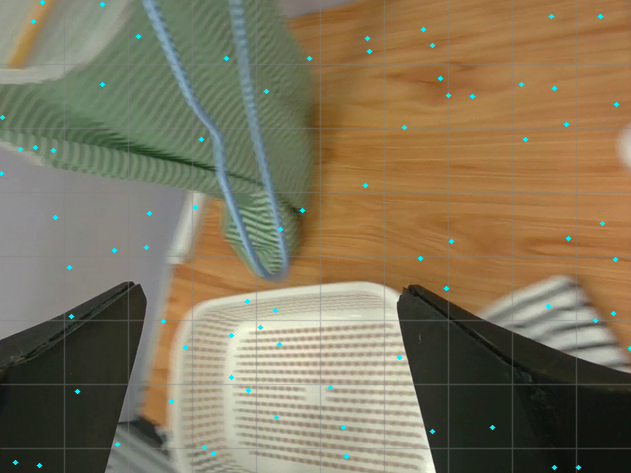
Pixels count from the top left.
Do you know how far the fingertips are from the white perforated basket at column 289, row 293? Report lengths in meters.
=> 0.369
